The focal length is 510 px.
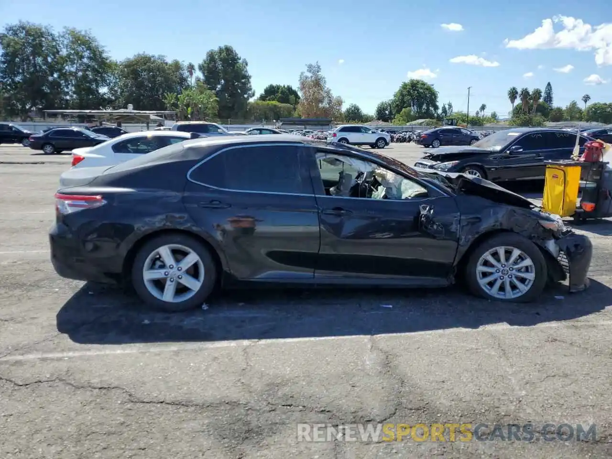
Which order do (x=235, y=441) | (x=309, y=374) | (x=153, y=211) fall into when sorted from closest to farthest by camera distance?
(x=235, y=441)
(x=309, y=374)
(x=153, y=211)

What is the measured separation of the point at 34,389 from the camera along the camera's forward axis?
3.31 metres

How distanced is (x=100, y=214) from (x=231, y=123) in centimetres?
6659

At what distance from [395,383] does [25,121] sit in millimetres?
76153

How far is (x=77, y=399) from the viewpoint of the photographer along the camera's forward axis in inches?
126

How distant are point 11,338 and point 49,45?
249ft

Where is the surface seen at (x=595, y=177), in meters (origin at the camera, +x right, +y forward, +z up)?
(4.87, 8.54, 0.87)

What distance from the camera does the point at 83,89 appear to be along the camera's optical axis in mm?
71250

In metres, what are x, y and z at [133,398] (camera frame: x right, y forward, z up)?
(-1.09, 3.23, -1.07)

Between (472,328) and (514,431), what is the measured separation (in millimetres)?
1456

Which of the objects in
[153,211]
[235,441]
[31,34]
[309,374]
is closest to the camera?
[235,441]

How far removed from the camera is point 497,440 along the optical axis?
114 inches

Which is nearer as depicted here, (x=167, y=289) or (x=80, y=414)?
(x=80, y=414)

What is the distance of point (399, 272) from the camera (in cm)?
482

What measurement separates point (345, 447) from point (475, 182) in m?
3.29

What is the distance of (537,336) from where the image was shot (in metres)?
4.24

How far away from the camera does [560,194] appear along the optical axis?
8.66 m

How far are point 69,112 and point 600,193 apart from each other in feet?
173

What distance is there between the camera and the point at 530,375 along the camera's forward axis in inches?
141

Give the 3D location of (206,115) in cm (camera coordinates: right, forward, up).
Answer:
(-1353, 6900, 1548)

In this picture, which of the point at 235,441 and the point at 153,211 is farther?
the point at 153,211

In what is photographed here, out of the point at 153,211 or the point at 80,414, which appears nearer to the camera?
the point at 80,414

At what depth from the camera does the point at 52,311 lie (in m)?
4.63
